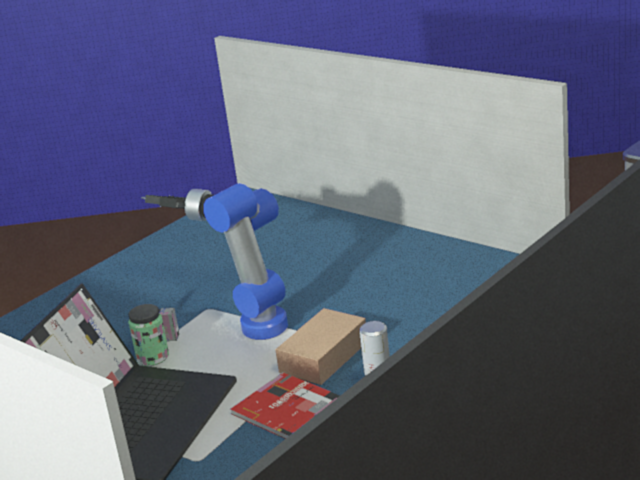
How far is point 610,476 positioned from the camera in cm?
257.5

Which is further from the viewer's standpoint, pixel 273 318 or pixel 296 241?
pixel 296 241

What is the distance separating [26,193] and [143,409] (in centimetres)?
279.9

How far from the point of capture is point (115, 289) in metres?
2.832

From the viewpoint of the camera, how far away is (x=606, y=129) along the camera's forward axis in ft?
16.008

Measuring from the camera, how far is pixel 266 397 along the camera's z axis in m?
2.307

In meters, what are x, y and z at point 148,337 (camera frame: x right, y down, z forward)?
(-0.365, 0.207, 2.453)

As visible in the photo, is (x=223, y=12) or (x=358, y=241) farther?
(x=223, y=12)

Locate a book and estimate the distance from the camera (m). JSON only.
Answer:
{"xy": [283, 405], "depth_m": 2.275}

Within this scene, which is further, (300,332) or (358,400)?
(300,332)

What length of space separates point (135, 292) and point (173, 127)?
2094 millimetres

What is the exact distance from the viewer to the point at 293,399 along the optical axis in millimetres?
2290

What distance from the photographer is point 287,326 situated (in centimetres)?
256.5

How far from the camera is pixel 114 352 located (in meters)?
2.428

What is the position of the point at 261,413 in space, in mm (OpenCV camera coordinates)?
(-115, 340, 2259)

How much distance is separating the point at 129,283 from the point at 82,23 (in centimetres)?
205.6

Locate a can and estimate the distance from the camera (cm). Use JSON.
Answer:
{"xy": [374, 344], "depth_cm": 225.6}

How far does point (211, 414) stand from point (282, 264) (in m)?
0.643

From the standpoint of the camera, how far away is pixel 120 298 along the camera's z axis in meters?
2.787
